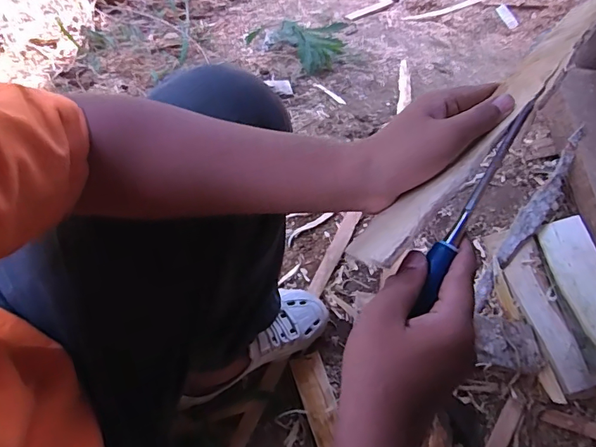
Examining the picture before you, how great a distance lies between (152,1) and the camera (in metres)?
1.09

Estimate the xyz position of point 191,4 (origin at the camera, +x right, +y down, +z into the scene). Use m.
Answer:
(-0.270, -0.555, 1.134)

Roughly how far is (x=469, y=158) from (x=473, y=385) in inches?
21.59

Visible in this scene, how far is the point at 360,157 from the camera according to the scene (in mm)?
329

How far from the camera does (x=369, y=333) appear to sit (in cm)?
27.5

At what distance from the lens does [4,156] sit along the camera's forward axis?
0.25m

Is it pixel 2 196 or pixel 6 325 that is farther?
pixel 6 325

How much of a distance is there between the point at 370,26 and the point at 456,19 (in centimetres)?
27.5

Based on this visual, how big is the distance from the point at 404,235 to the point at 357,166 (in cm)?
6.2

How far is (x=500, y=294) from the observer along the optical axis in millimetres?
797

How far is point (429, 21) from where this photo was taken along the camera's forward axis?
4.478 ft

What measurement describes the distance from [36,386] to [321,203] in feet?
0.80

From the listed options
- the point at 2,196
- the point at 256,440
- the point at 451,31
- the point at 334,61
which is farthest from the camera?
the point at 451,31

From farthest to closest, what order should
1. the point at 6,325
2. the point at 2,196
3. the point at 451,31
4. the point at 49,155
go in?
1. the point at 451,31
2. the point at 6,325
3. the point at 49,155
4. the point at 2,196

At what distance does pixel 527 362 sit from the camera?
73.2cm

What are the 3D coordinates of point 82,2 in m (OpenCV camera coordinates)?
(-0.487, -0.500, 1.013)

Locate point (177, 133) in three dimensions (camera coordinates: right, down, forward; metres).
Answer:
(-0.090, -0.068, 0.335)

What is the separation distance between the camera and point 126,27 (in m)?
1.03

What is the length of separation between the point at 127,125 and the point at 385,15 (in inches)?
49.86

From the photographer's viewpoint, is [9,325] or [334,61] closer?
[9,325]

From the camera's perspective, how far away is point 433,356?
10.65 inches

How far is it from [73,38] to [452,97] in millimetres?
885

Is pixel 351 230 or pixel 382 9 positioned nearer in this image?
pixel 351 230
